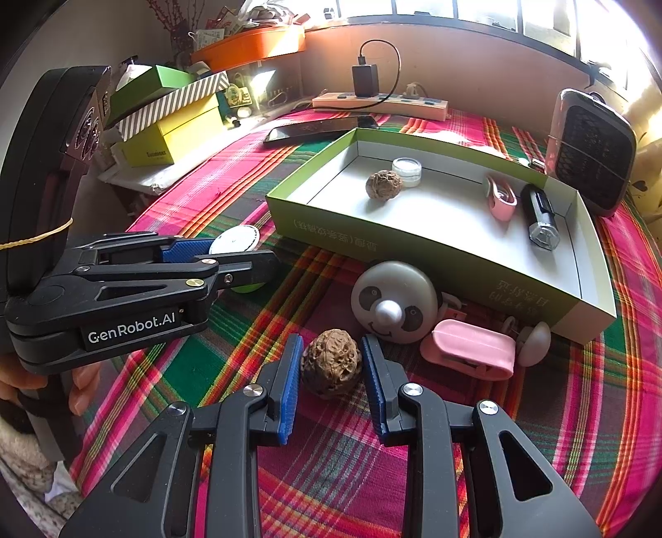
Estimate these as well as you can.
(1) I'm trying to figure out if the box located at (434, 264) or the spot at pixel (427, 97) is closer to the camera. Which? Format: JSON
Solution: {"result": "box located at (434, 264)"}
(2) Which is more close to camera, the spot at pixel (444, 380) or the spot at pixel (398, 90)? Format: JSON
Solution: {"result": "spot at pixel (444, 380)"}
(3) Range to the round white panda-face toy located at (392, 306)? In centimeters, please. No need to be exact. Format: JSON
Solution: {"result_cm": 12}
(4) What is the depth value of the spot at pixel (370, 233)? In centimeters, please. No need to be exact. Format: JSON
Solution: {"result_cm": 14}
(5) From where this photo was taken, how far away is the spot at pixel (264, 470)? In centimeters, please. No need to be exact. Format: JSON
Solution: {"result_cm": 9}
